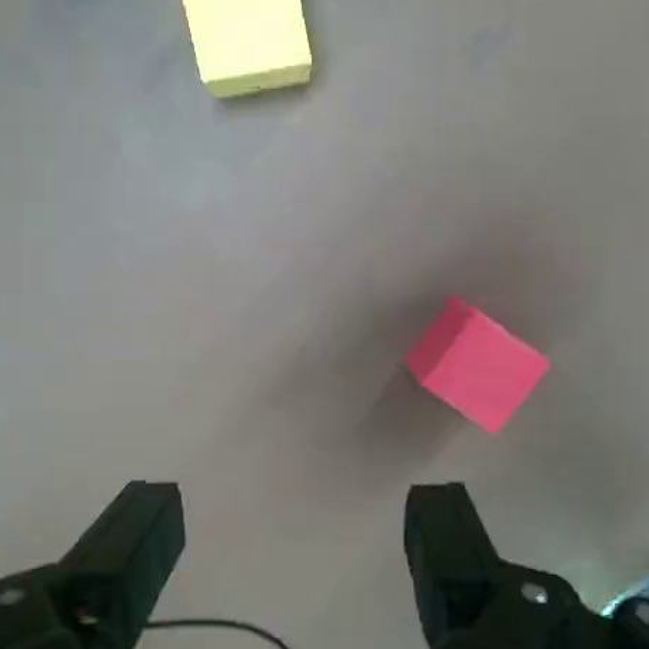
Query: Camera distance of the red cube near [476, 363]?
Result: It's 34.4 cm away.
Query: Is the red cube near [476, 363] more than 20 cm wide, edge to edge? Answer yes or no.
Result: no
